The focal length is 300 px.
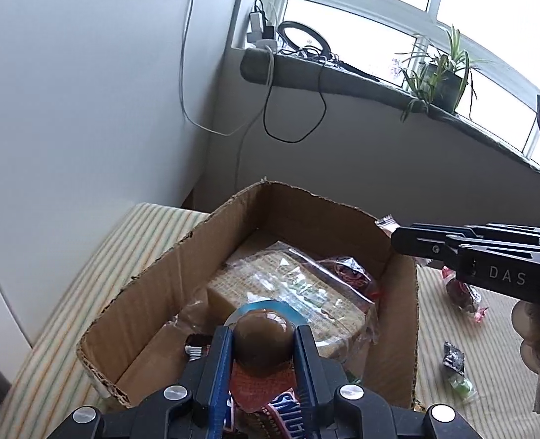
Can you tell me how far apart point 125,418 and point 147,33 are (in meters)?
0.336

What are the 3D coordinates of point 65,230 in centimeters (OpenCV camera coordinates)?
(-17.2, 0.4, 21.4)

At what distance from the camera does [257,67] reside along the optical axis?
61.4 centimetres

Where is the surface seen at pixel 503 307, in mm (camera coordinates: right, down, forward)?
(344, 116, 335)

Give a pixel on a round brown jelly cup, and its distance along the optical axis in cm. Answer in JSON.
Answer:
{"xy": [262, 335], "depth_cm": 10.8}

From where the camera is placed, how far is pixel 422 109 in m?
0.620

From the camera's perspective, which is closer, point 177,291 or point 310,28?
point 177,291

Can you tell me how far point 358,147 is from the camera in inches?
27.01

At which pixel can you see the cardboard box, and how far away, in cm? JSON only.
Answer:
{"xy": [150, 274], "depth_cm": 17.8}

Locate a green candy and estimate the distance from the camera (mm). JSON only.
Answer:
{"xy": [461, 384], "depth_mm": 204}

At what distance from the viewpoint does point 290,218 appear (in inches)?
13.06

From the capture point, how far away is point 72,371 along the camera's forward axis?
0.159 meters

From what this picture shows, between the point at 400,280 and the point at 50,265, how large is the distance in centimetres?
30.3

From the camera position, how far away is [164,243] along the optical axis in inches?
11.83

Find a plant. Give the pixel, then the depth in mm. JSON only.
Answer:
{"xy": [441, 71], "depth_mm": 589}

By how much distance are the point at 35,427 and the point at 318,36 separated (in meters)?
1.320

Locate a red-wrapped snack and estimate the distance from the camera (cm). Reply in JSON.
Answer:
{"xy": [350, 271], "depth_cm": 25.6}

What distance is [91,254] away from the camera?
0.266 meters

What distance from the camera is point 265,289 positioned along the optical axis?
0.214m

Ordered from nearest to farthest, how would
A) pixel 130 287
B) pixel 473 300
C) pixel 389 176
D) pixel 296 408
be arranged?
pixel 296 408, pixel 130 287, pixel 473 300, pixel 389 176

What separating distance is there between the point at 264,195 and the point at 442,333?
0.245 meters

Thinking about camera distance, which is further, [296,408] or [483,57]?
[483,57]
